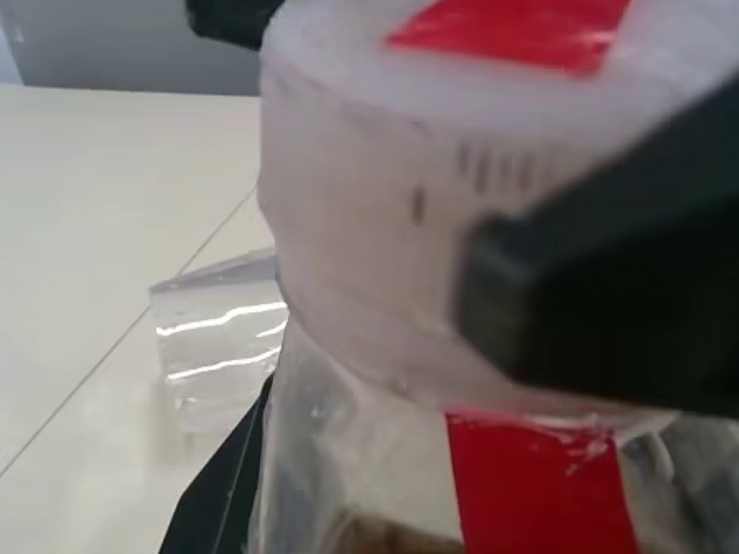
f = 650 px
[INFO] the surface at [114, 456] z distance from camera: 25.5 centimeters.
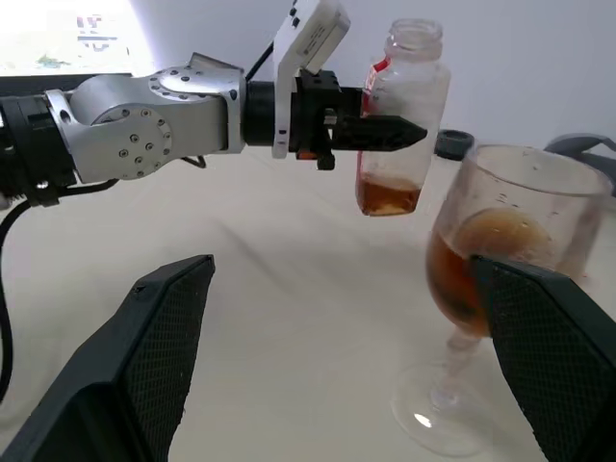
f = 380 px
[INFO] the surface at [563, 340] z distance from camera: 6.7 centimeters.
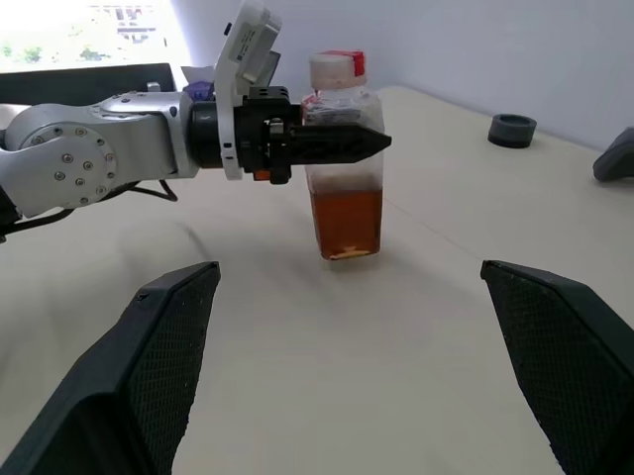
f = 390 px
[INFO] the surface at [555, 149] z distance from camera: 57.5 centimeters.
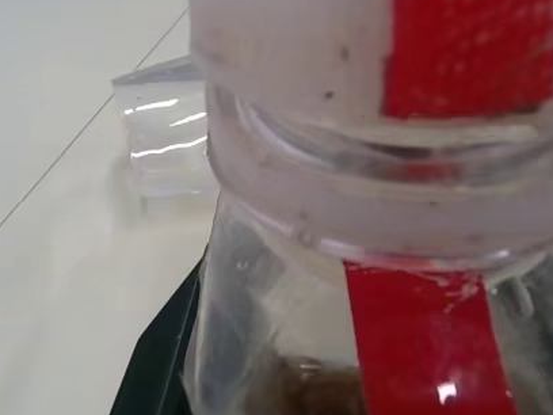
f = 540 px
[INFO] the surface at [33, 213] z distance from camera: 27.1 centimeters.
